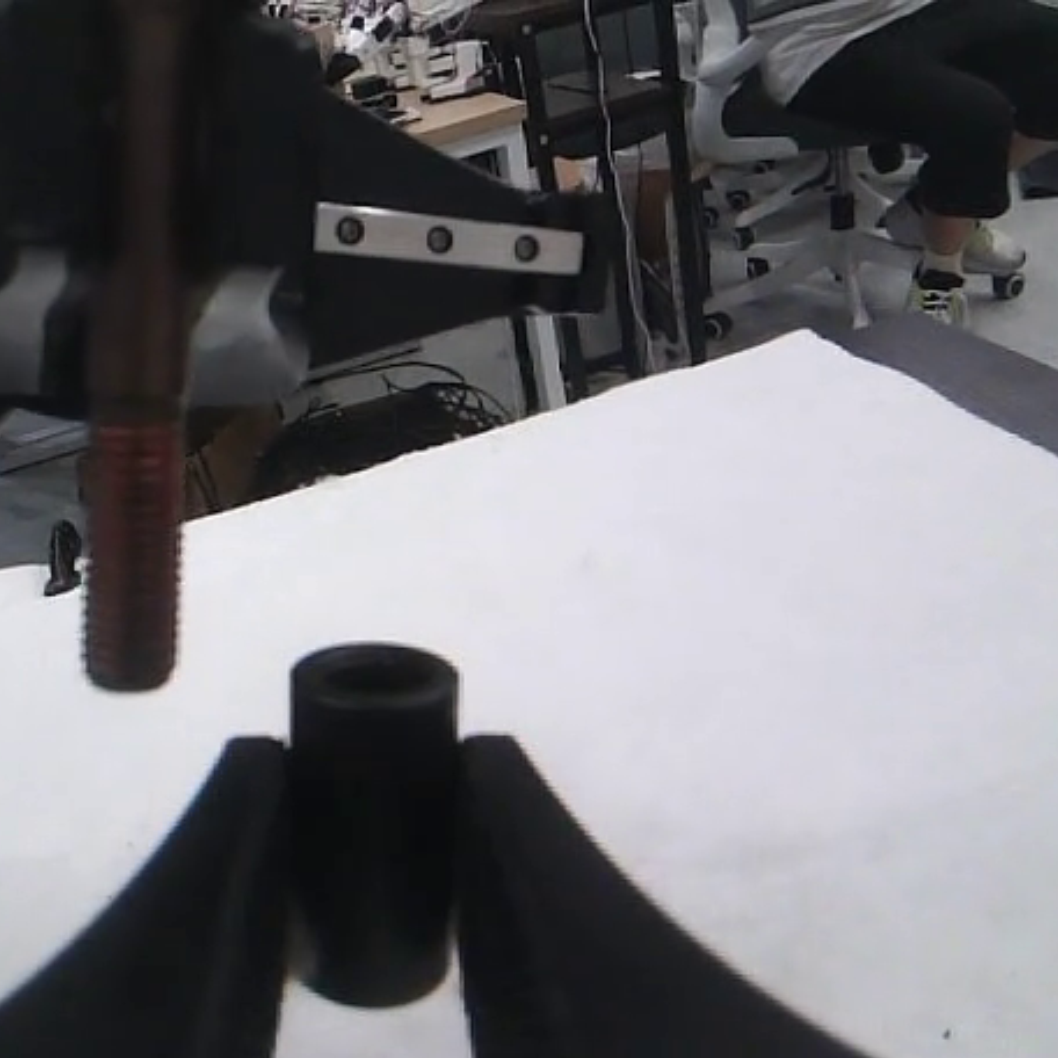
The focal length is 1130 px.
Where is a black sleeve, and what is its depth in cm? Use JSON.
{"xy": [374, 813], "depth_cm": 10.7}
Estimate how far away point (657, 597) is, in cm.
54.3
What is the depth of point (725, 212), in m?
3.025
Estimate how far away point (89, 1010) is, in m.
0.069
